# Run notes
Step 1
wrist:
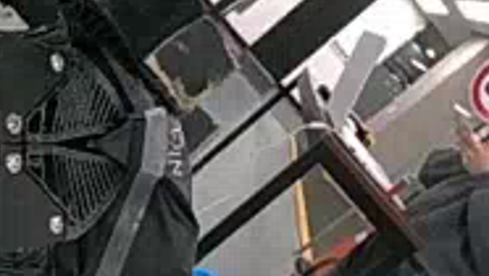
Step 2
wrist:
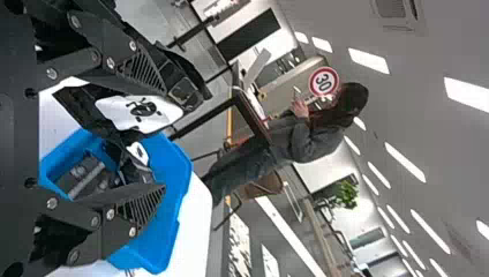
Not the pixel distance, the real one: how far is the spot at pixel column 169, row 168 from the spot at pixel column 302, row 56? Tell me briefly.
roughly 7.21 meters

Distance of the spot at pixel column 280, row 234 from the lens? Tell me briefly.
Close to 4.22 meters.

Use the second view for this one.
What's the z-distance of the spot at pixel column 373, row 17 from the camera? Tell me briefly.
3.35 meters.

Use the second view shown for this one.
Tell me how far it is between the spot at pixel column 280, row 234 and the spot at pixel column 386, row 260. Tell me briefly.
Best guess: 5.68 meters.

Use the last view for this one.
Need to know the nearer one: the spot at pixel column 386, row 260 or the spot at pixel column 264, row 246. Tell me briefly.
It's the spot at pixel column 264, row 246.

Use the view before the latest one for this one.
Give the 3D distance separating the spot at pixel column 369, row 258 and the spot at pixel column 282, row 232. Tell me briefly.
Roughly 2.87 meters in a straight line.

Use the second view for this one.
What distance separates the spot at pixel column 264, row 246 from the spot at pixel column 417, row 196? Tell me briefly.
About 3.77 meters.

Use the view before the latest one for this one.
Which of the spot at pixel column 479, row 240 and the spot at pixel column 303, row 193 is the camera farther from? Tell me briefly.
The spot at pixel column 303, row 193 is further away.

